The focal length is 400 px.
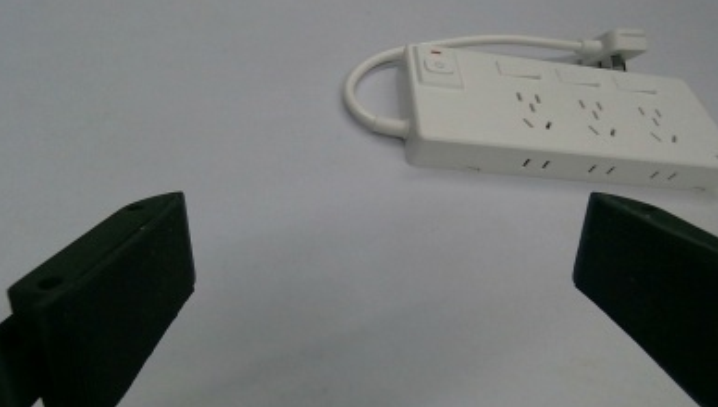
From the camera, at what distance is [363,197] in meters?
0.223

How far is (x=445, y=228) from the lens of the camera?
220 mm

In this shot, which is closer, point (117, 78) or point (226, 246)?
point (226, 246)

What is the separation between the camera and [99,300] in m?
0.063

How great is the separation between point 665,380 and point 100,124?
0.320 m

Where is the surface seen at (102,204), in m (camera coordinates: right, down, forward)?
(-0.126, 0.000, 0.196)

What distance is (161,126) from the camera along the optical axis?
228mm

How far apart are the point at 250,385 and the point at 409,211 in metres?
0.117

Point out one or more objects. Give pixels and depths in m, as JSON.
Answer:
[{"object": "plug", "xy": [617, 43], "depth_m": 0.297}]

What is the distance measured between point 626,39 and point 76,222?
0.375 metres

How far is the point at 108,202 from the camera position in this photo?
0.646 feet

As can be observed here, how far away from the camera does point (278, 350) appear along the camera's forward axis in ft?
0.565

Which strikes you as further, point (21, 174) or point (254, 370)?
point (21, 174)

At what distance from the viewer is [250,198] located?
0.211 m

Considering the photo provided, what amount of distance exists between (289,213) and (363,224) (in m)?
0.039

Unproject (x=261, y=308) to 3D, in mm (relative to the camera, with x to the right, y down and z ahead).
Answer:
(-44, 47, 181)

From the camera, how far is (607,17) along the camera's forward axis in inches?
15.08
